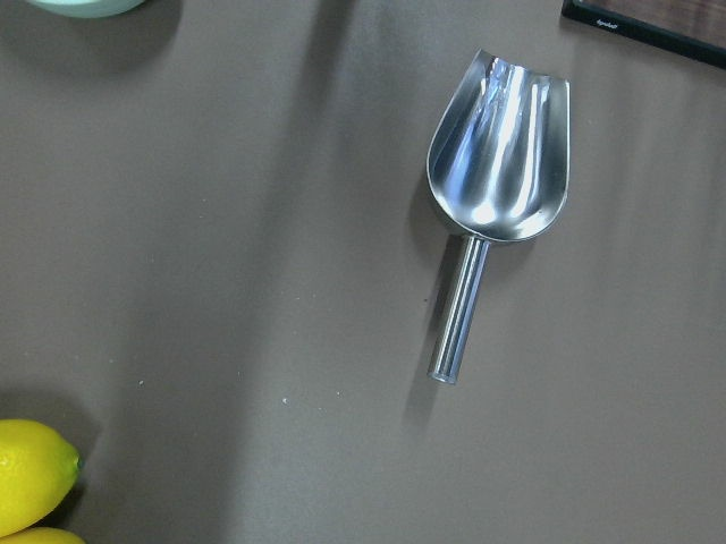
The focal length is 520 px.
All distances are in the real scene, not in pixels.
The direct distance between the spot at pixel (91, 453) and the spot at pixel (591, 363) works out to 35.6cm.
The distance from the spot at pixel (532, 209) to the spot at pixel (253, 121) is 20.3cm.
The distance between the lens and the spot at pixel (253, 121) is 37.2cm.
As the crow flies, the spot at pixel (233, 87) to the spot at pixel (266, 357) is 19.2cm.
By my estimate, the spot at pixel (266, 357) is 36.5cm from the camera.
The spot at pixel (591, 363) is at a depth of 38.6cm.
